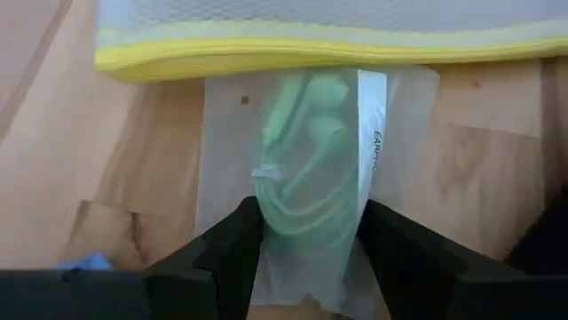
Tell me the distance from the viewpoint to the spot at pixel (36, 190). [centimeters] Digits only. 11.2
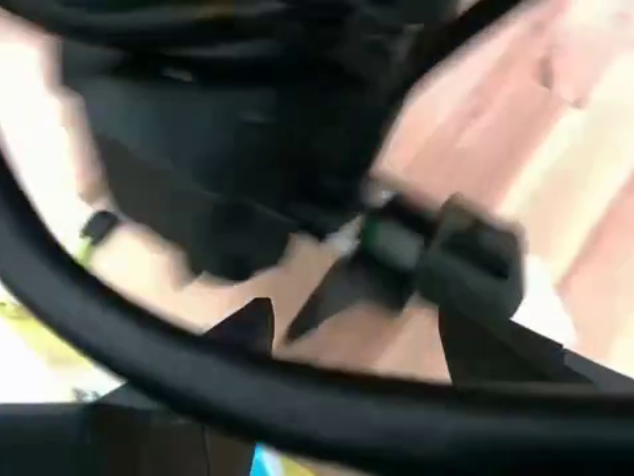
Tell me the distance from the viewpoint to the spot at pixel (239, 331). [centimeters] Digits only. 8.3
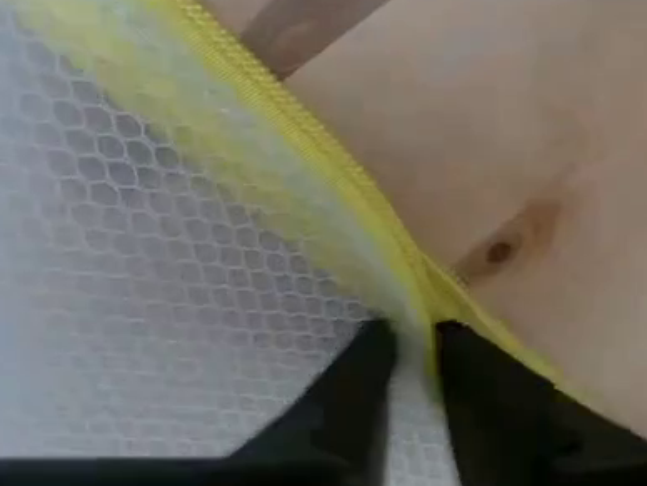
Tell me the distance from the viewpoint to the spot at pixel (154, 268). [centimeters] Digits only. 9.9
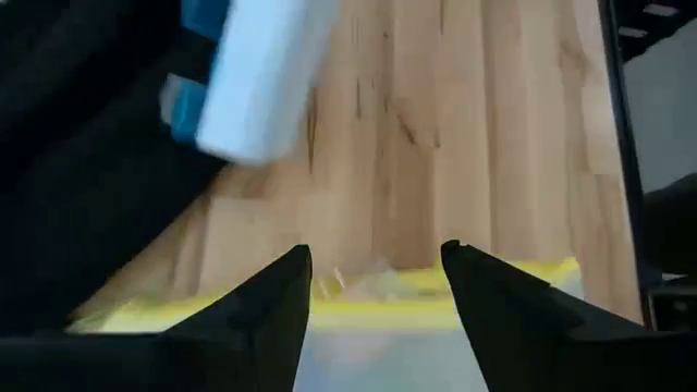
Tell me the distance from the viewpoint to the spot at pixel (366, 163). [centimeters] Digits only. 28.2
